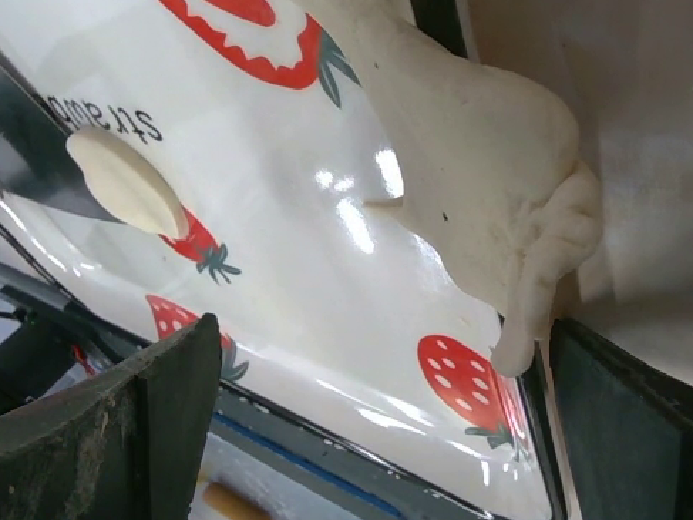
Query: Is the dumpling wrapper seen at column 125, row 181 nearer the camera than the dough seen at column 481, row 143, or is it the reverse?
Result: dough
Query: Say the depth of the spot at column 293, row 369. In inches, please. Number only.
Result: 11.0
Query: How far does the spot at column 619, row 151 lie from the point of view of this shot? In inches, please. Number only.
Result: 3.9
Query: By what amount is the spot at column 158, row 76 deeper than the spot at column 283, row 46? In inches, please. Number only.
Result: 1.5
